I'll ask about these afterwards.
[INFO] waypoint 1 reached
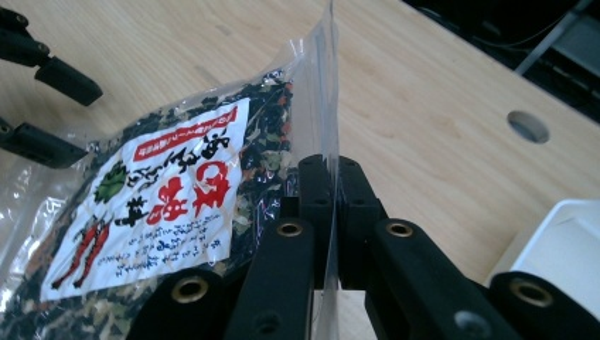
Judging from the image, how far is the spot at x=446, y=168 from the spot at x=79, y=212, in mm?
304
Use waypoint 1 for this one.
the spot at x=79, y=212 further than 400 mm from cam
nope
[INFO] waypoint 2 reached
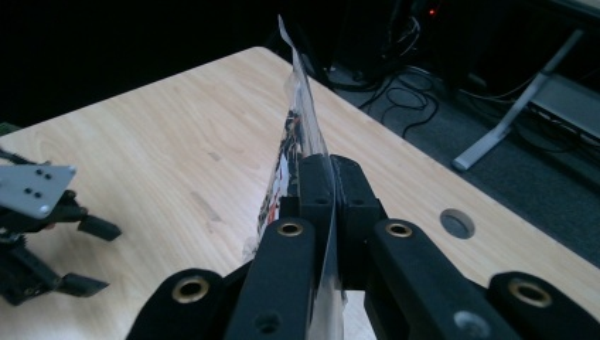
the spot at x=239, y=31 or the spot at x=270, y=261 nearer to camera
spot at x=270, y=261
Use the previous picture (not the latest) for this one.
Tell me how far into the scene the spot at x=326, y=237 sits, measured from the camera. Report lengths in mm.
81
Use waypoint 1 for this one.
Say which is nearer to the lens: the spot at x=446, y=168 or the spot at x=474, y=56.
spot at x=446, y=168
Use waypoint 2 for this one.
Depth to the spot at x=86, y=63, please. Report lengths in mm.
1004
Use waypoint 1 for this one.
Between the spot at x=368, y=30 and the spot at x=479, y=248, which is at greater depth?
spot at x=368, y=30
